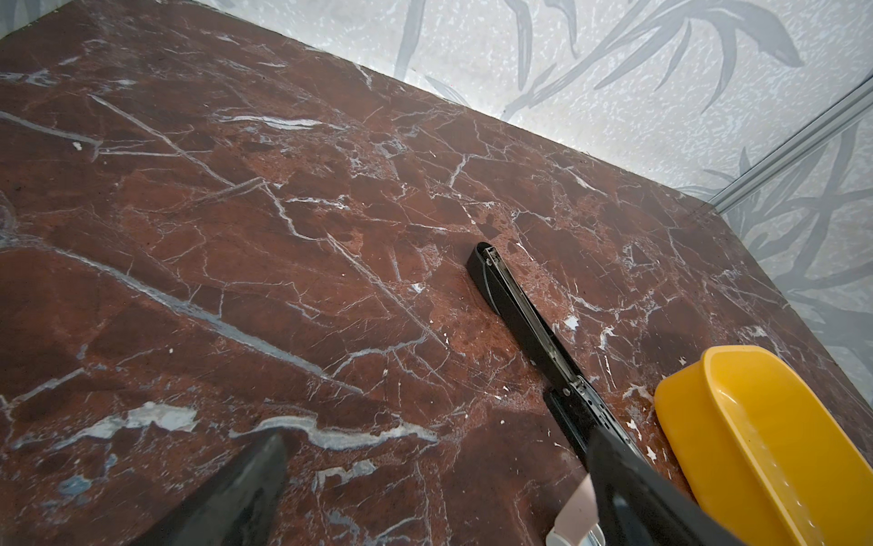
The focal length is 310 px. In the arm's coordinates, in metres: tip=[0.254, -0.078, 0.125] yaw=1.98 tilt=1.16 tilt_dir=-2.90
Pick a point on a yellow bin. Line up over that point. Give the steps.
Yellow bin: pixel (756, 426)
Spot straight below the gripper: (358, 489)
Error right in the picture ≈ 0.420 m
Error up in the picture ≈ 0.062 m
Picture right, in the arm's axes = (cos(yaw), sin(yaw)) = (cos(1.98), sin(1.98)) = (-0.398, 0.917)
Picture up, in the arm's axes = (-sin(yaw), cos(yaw)) = (-0.917, -0.398)
Move = error right · picture right + error up · picture up = 0.420 · (-0.398, 0.917) + 0.062 · (-0.917, -0.398) = (-0.224, 0.360) m
New position = tip + move = (0.254, -0.078) + (-0.224, 0.360) = (0.030, 0.282) m
Distance to move = √((-0.224)² + 0.360²) = 0.424 m
Lined up before moving (within 0.02 m)? 0.424 ≥ 0.02, so no
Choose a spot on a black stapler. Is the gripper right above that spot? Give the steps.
Black stapler: pixel (519, 307)
Spot straight below the gripper: (358, 489)
Error right in the picture ≈ 0.120 m
Error up in the picture ≈ 0.128 m
Picture right, in the arm's axes = (cos(yaw), sin(yaw)) = (cos(1.98), sin(1.98)) = (-0.398, 0.917)
Picture up, in the arm's axes = (-sin(yaw), cos(yaw)) = (-0.917, -0.398)
Move = error right · picture right + error up · picture up = 0.120 · (-0.398, 0.917) + 0.128 · (-0.917, -0.398) = (-0.165, 0.059) m
New position = tip + move = (0.254, -0.078) + (-0.165, 0.059) = (0.089, -0.019) m
Distance to move = √((-0.165)² + 0.059²) = 0.175 m
Lined up (within 0.02 m)? 0.175 ≥ 0.02, so no
